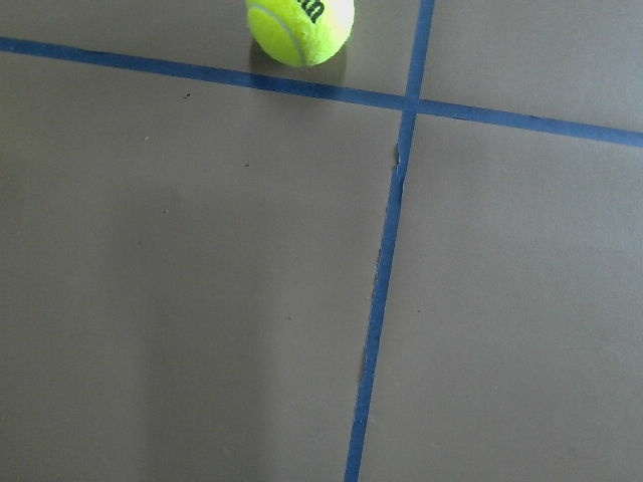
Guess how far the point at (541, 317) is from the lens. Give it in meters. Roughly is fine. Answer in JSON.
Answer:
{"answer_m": 0.34}
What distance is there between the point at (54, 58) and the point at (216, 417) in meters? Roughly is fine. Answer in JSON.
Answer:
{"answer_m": 0.29}
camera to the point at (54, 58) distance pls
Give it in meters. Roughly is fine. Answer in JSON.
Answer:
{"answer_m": 0.33}
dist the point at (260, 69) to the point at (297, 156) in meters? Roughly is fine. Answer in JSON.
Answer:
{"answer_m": 0.07}
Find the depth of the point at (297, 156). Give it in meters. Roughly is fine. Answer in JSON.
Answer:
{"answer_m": 0.34}
